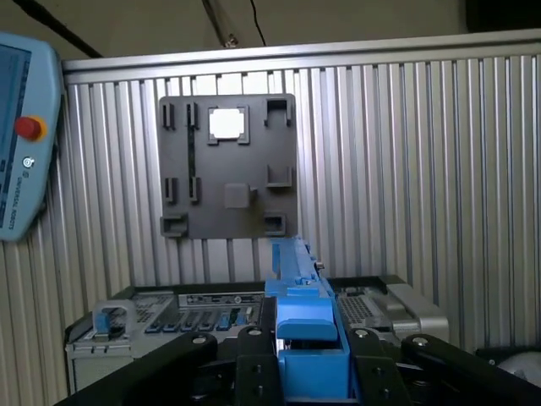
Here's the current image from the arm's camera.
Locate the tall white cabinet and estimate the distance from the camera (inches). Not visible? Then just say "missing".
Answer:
missing
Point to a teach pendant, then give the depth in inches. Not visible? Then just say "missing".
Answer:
(21, 144), 18.6 inches
